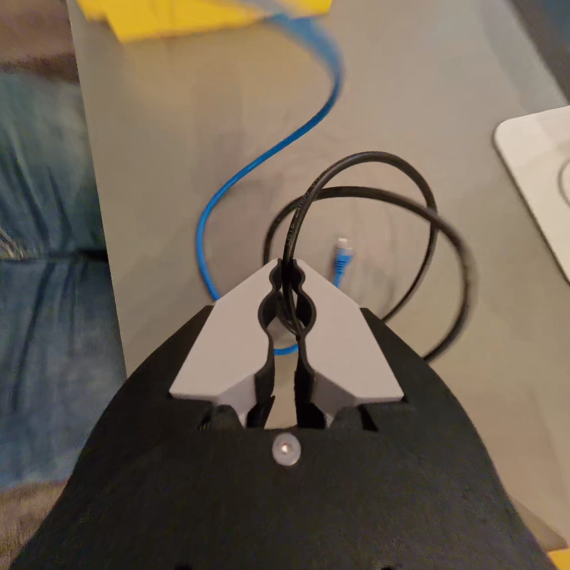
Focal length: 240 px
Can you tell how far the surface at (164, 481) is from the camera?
1.8 inches from the camera.
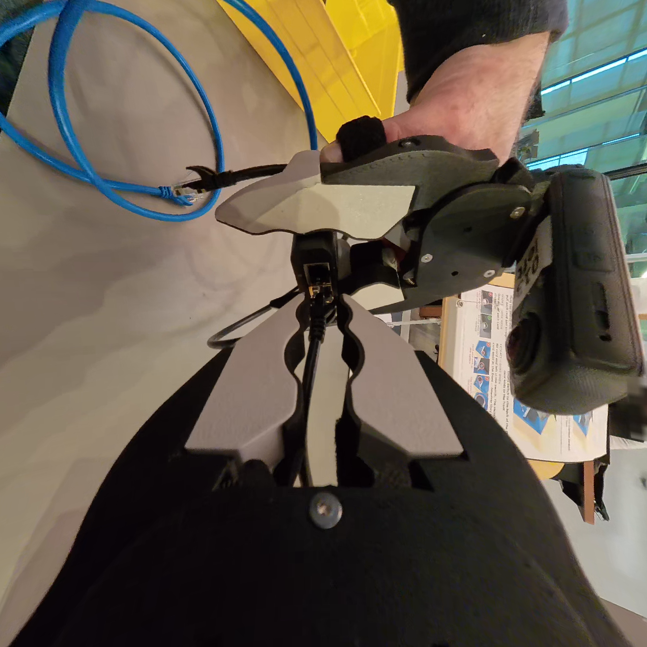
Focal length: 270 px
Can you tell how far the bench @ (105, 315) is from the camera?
8.4 inches from the camera.
